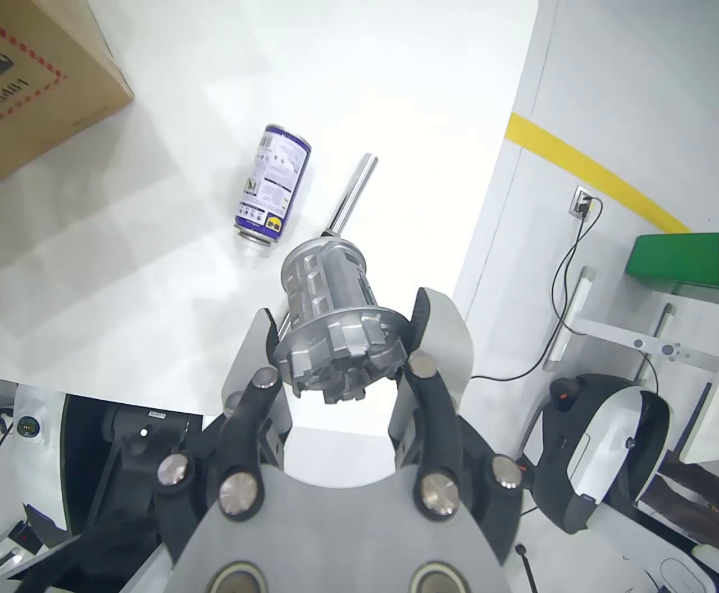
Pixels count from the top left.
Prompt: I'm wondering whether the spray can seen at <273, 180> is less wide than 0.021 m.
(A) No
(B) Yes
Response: A

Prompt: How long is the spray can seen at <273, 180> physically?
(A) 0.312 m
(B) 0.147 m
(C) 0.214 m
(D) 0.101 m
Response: D

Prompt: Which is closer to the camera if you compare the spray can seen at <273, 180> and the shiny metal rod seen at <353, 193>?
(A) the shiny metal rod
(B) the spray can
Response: B

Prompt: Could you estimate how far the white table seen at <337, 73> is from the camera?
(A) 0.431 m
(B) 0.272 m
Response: B

